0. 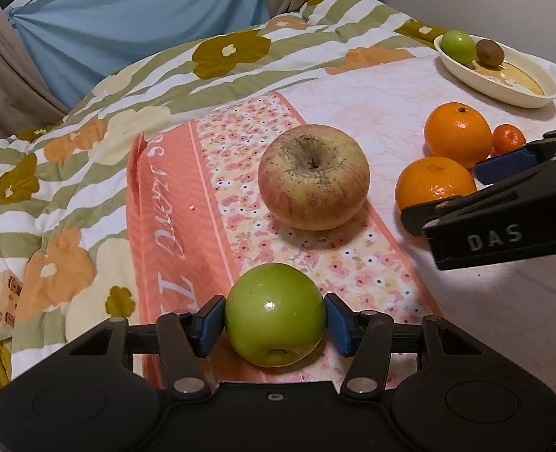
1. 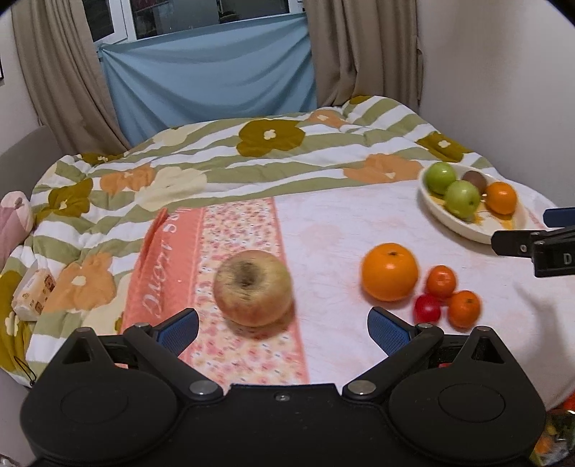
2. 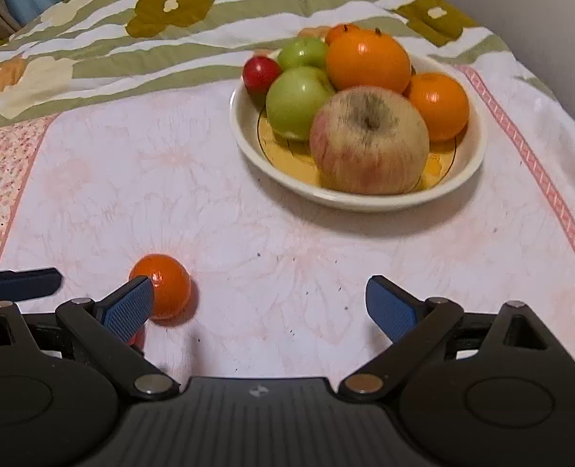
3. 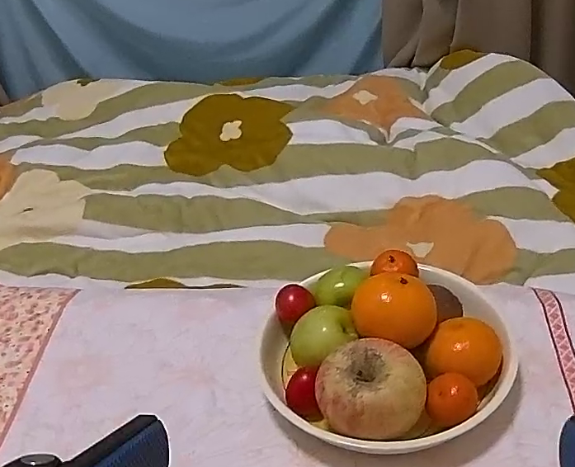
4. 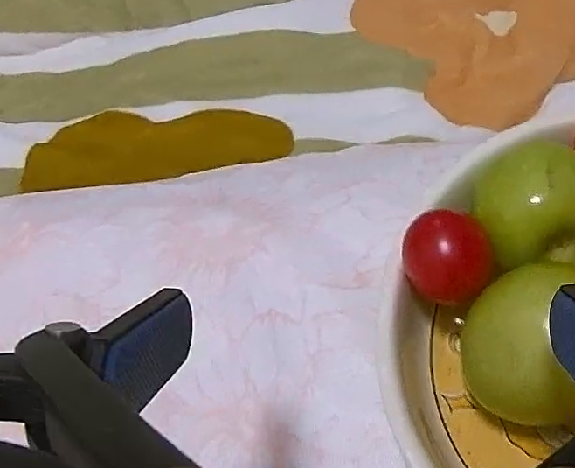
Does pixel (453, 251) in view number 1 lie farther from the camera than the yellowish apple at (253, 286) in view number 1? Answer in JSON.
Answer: {"value": true}
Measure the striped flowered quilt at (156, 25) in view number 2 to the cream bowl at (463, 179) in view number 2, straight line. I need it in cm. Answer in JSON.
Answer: {"value_cm": 84.5}
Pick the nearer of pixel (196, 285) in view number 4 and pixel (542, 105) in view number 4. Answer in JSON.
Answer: {"value": "pixel (196, 285) in view number 4"}
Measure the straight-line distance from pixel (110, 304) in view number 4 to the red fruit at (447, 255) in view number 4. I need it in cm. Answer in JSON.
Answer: {"value_cm": 14.6}
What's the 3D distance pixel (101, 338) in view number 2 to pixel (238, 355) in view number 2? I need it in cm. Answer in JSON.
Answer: {"value_cm": 12.8}
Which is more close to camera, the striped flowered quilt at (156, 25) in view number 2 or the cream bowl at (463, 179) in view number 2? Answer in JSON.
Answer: {"value": "cream bowl"}
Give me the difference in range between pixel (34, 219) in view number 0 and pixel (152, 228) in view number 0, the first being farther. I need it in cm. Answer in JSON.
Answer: {"value_cm": 40.3}
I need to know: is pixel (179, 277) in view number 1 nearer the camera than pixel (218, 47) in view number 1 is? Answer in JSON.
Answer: {"value": true}
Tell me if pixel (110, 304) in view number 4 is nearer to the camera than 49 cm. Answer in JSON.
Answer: {"value": true}
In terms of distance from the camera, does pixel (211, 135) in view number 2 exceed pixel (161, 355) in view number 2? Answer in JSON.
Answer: {"value": true}
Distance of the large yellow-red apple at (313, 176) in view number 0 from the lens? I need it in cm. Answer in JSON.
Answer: {"value_cm": 16.4}
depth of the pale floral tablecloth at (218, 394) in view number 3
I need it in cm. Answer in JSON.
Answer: {"value_cm": 46.8}
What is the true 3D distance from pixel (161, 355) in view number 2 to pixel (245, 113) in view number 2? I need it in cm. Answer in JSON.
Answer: {"value_cm": 18.4}
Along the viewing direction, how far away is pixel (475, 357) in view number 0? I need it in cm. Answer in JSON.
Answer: {"value_cm": 6.3}
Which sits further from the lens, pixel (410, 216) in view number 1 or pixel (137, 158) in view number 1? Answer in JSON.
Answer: {"value": "pixel (137, 158) in view number 1"}
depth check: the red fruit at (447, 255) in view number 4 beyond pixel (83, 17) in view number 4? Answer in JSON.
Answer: {"value": false}
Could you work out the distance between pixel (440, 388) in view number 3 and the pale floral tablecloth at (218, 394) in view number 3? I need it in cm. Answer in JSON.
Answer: {"value_cm": 17.4}
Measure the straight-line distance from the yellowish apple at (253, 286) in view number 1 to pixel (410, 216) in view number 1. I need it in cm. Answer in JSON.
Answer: {"value_cm": 25.6}
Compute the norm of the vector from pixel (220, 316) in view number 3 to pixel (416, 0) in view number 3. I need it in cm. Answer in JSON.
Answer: {"value_cm": 108.8}
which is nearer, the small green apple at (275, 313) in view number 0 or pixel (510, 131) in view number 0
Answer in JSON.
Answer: {"value": "small green apple at (275, 313) in view number 0"}
